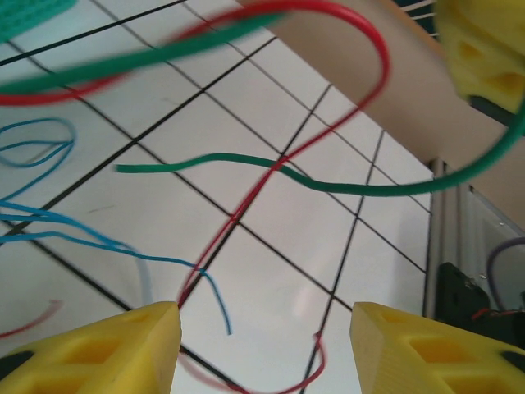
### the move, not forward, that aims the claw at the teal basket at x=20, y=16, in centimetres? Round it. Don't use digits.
eighteen centimetres left / nine centimetres up

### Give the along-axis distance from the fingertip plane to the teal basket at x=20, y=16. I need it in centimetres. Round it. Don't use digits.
twenty-one centimetres

